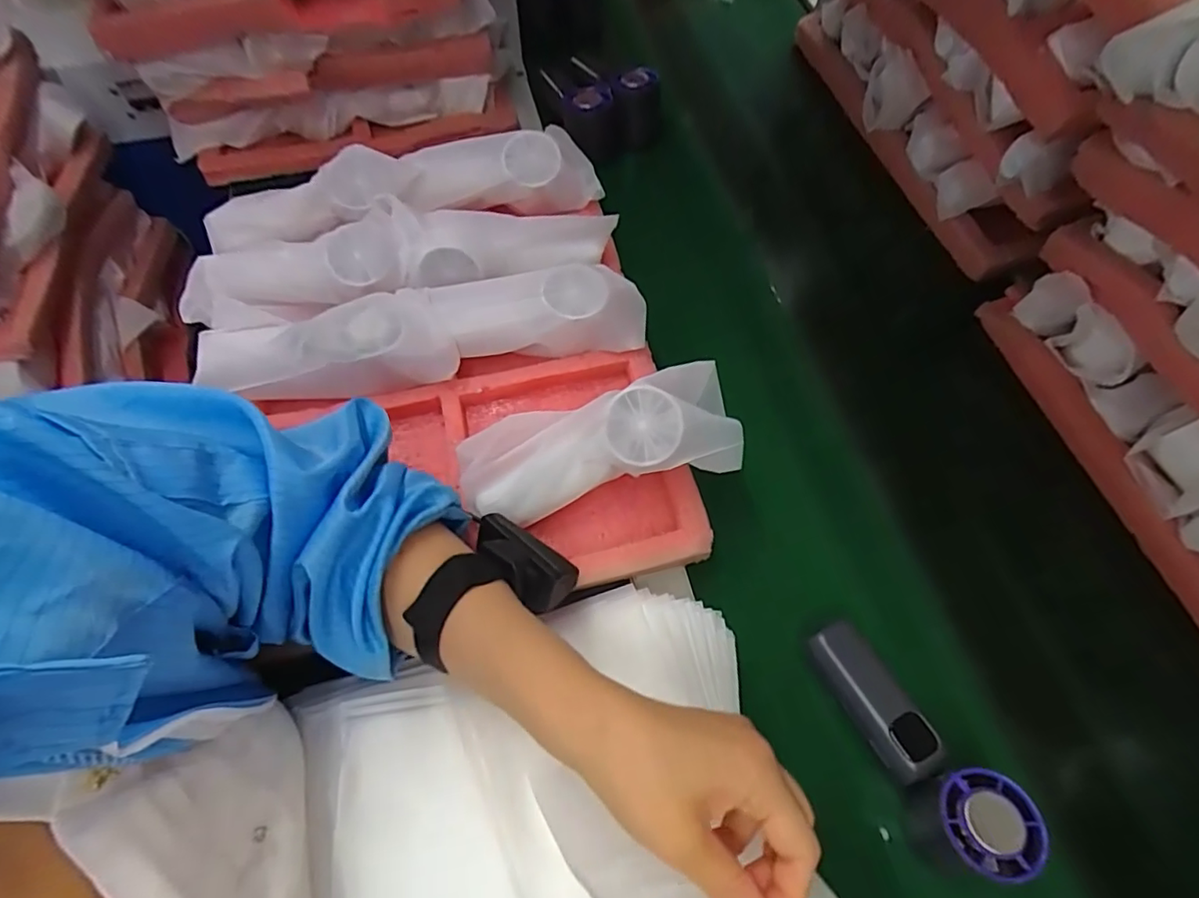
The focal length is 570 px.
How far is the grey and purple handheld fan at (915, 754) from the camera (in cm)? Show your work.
Edge pixels: (807, 645), (1042, 872)
Actual size: about 20.1 cm
Size in pixels = sqrt((1042 - 807)^2 + (872 - 645)^2) = 327 px
Depth = focal length * actual size / size in pixels = 570 * 20.1 / 327 = 35.0 cm
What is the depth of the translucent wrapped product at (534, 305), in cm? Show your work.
Edge pixels: (440, 319), (645, 302)
Actual size: about 16.6 cm
Size in pixels = sqrt((645 - 440)^2 + (319 - 302)^2) = 206 px
Depth = focal length * actual size / size in pixels = 570 * 16.6 / 206 = 45.9 cm
